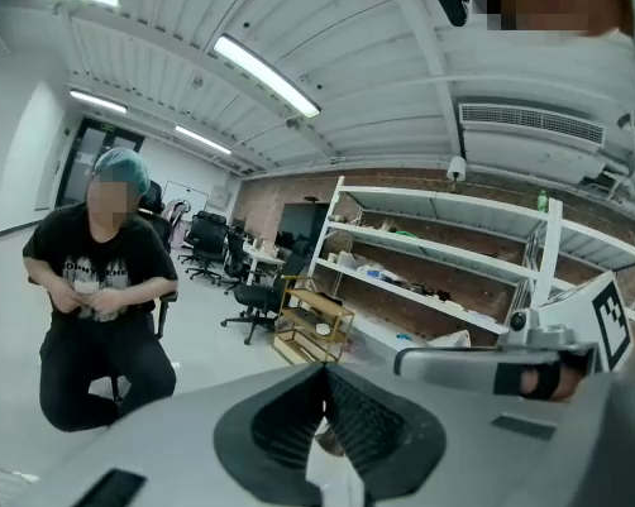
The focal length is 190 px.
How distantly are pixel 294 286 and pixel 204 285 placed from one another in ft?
6.12

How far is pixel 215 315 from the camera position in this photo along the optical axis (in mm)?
2071

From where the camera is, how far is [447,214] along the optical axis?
5.456 ft

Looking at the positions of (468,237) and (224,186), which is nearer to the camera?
(468,237)

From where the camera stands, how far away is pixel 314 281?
2.86 meters

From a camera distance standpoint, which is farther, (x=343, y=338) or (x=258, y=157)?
(x=258, y=157)

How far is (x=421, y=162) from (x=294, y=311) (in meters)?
2.27

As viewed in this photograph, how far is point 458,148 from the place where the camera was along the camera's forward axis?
1.69 metres

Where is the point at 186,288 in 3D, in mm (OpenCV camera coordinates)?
(-1922, 488, 2476)

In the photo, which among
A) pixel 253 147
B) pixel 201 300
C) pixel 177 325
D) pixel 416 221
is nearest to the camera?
pixel 177 325

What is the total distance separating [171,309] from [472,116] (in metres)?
3.48

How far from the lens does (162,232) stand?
38.17 inches

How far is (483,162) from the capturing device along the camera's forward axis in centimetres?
152.6

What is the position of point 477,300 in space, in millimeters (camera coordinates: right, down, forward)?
(1549, 427, 1484)

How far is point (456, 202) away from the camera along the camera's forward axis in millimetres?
1345

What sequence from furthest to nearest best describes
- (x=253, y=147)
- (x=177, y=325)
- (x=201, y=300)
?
(x=253, y=147), (x=201, y=300), (x=177, y=325)

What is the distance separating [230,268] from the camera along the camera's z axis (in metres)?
2.88

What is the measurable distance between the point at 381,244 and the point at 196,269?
3.17 meters

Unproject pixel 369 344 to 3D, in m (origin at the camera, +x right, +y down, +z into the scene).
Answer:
(0.610, 1.055, 2.026)

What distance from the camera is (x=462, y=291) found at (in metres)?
1.60

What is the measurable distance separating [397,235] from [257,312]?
1662 mm

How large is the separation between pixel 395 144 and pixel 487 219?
1.71 meters

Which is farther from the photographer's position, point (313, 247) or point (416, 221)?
point (313, 247)
